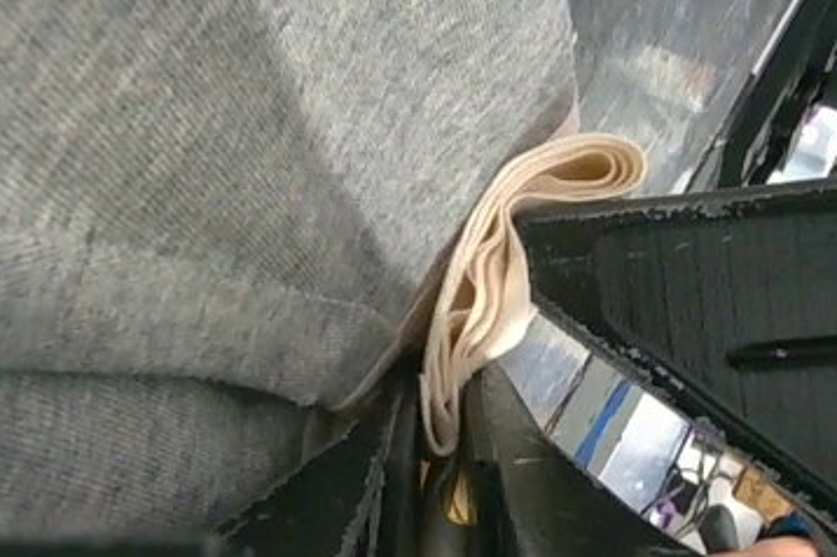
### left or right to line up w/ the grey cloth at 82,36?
left

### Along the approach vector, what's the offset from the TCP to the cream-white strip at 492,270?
0.007 m

